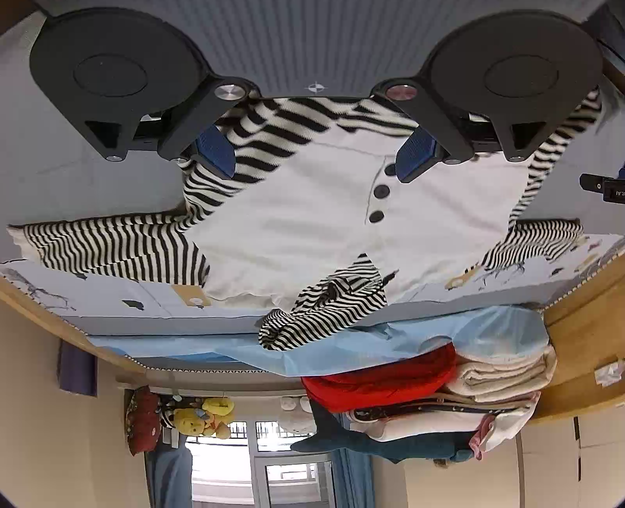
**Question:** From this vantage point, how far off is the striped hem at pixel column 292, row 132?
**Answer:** ~22.0 cm

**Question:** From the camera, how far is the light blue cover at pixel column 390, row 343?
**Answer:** ~94.6 cm

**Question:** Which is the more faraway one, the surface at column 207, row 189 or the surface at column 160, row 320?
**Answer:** the surface at column 160, row 320

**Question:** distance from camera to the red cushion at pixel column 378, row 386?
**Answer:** ~93.4 cm

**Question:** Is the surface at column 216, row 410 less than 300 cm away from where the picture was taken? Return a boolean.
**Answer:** true

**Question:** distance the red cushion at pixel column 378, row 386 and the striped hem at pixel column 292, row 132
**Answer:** ~94.9 cm

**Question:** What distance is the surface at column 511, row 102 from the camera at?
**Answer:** ~5.2 cm

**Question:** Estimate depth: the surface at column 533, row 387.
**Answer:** ~101.5 cm

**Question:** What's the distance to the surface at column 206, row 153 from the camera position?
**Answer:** ~10.2 cm

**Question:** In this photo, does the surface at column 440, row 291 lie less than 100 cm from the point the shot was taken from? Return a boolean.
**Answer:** true

